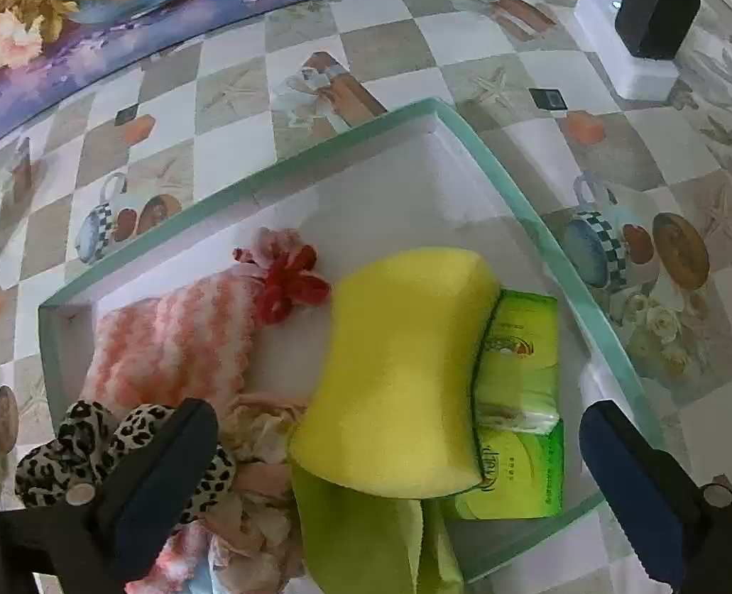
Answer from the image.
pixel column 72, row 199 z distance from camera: 29.9 cm
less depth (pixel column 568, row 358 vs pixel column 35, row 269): pixel column 568, row 358
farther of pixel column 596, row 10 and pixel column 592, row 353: pixel column 596, row 10
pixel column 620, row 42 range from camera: 24.3 cm
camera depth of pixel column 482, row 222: 23.6 cm
